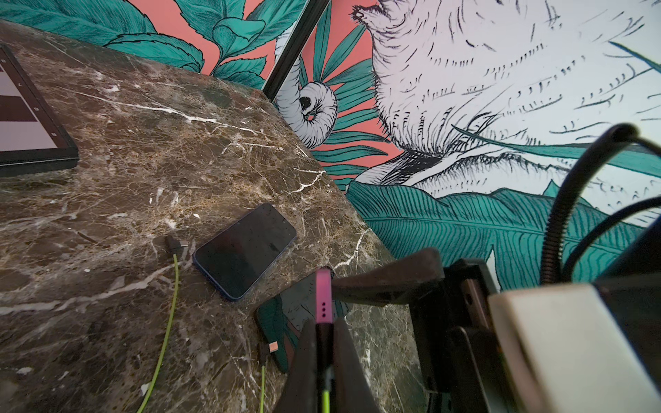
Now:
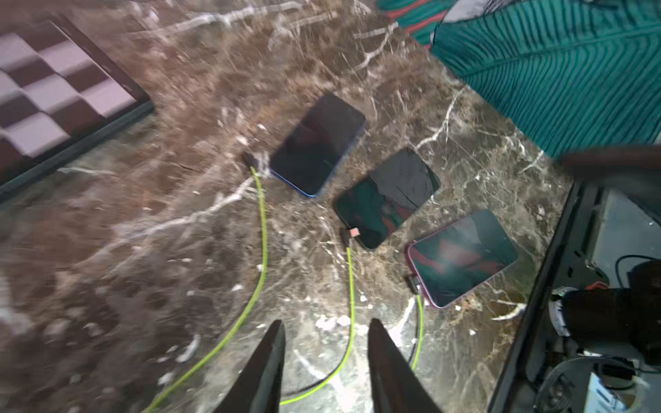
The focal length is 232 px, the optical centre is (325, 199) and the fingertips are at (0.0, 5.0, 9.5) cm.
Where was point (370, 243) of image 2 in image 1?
[284, 364]
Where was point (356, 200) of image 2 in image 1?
[279, 310]
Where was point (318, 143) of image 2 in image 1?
[251, 245]
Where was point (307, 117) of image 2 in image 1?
[244, 218]
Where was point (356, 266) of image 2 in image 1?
[269, 392]
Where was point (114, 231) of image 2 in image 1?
out of view
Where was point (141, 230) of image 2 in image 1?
out of view
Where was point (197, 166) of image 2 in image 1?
[103, 239]
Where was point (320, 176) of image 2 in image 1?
[248, 278]
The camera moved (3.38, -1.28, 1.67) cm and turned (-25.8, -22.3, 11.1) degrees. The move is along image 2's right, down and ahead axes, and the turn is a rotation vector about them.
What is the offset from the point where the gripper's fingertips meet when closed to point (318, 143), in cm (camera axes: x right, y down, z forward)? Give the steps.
In image 1: (251, 245)
Lens distortion: small
Corrected for the turn = (251, 245) rotated by (25.8, 22.3, -11.1) degrees = (344, 143)
Parallax in x = 344 − 318 = 26 px
Pixels from centre = 344 − 325 = 19 px
Depth = (focal length × move right − pixels from centre × move ahead) ÷ parallax = (232 × 3.38 − 19 × 1.67) ÷ 26 = (784.16 − 31.73) ÷ 26 = 752.43 ÷ 26 = 28.9 cm
Right of the camera ≈ -0.8 cm
Down from the camera ≈ -6.6 cm
Offset = (right, down, depth) − fingertips = (-0.8, -6.6, 28.9) − (0.0, 5.0, 9.5) = (-0.8, -11.6, 19.4) cm
Is that point where the fingertips would close? no
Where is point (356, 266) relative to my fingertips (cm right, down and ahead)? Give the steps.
In image 1: (269, 392)
Lens distortion: small, but non-square pixels can throw off triangulation
Estimated depth ≈ 25.8 cm
Right of the camera ≈ 3.6 cm
Down from the camera ≈ 6.9 cm
Offset = (right, down, depth) − fingertips = (3.6, 6.9, 25.8) − (0.0, 5.0, 9.5) = (3.6, 1.9, 16.3) cm
Is that point where the fingertips would close? no
